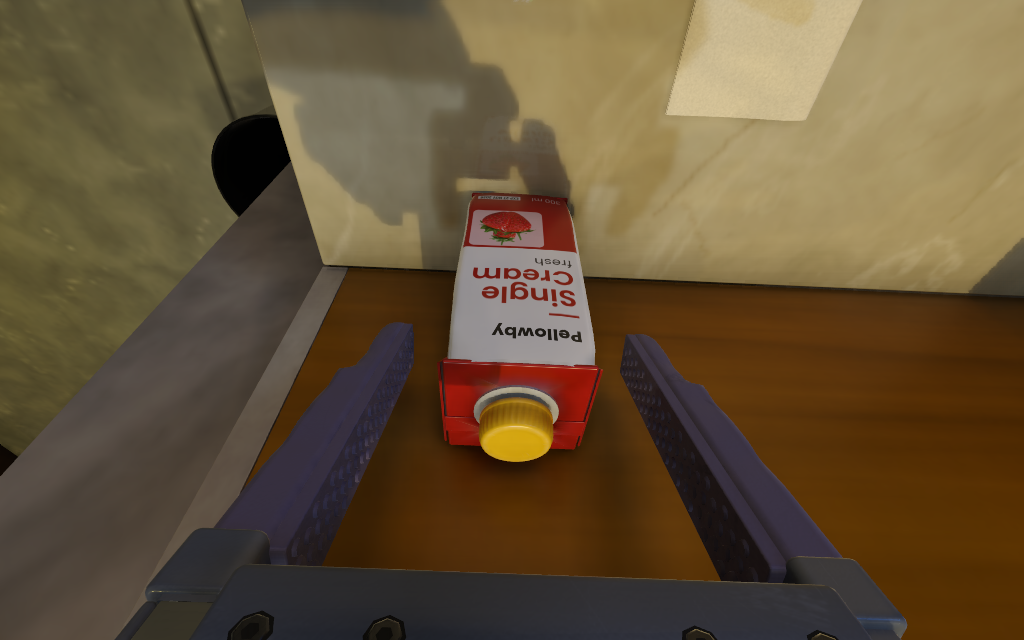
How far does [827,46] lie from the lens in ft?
0.598

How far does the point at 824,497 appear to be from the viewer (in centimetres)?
17.4

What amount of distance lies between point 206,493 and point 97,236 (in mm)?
1512

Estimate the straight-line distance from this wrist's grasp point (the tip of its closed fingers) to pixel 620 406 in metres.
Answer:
0.066

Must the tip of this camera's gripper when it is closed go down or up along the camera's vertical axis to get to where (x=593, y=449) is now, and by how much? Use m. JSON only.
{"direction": "down", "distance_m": 0.045}

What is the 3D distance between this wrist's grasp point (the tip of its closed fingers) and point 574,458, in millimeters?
55

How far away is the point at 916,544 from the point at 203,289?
43.8cm

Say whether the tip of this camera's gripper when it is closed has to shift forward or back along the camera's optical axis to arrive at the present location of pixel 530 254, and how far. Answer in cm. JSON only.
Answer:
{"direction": "forward", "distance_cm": 2.3}

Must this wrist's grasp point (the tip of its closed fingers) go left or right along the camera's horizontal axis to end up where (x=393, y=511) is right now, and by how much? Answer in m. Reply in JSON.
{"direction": "left", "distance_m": 0.047}

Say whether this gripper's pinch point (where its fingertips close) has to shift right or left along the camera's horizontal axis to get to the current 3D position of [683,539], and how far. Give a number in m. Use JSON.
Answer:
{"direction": "right", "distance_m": 0.061}

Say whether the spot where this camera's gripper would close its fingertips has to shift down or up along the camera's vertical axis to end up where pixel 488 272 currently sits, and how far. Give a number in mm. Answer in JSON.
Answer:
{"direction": "up", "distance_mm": 31}

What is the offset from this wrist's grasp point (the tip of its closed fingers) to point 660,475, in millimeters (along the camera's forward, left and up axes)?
(10, -59, -53)

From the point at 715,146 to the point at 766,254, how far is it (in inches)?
3.24

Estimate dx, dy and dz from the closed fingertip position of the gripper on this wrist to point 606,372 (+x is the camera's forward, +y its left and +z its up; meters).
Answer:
(0.049, -0.045, -0.015)

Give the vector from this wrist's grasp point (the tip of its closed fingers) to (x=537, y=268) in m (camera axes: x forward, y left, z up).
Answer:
(0.015, -0.008, 0.033)

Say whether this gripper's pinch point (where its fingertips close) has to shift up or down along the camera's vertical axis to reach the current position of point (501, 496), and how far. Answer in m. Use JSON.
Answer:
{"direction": "down", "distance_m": 0.058}

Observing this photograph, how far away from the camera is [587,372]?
14.7 cm

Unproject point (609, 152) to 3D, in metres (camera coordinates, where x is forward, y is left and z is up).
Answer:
(0.217, -0.049, 0.085)

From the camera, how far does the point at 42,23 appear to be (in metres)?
0.865

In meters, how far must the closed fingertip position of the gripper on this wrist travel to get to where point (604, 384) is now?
0.064
